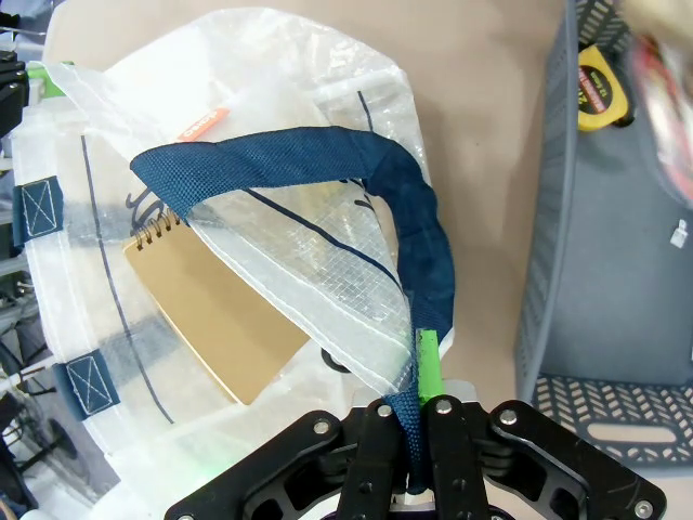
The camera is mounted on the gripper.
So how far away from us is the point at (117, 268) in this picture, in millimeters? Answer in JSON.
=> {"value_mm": 237}
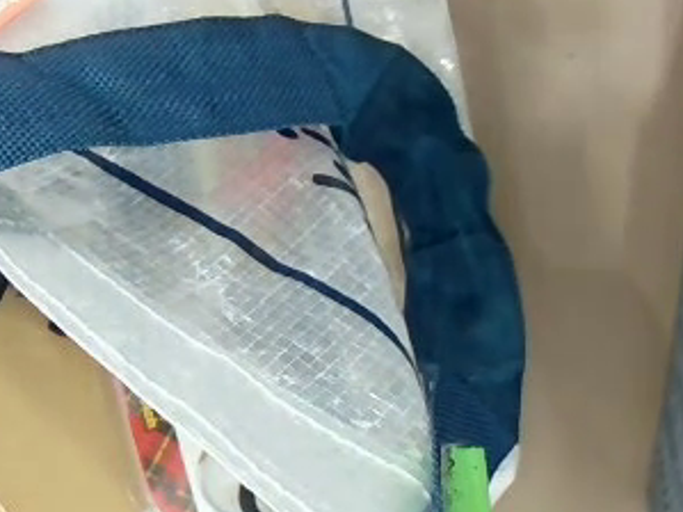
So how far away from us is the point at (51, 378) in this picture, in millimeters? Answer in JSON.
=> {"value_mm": 281}
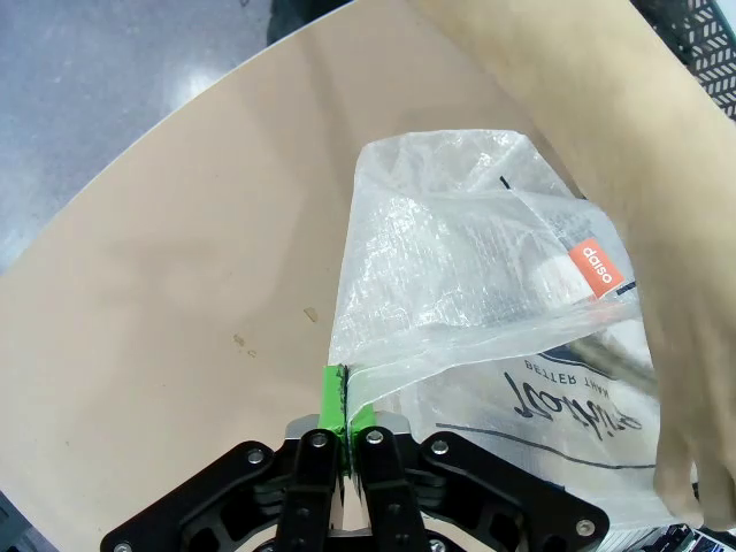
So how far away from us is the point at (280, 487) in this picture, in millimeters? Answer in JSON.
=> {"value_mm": 95}
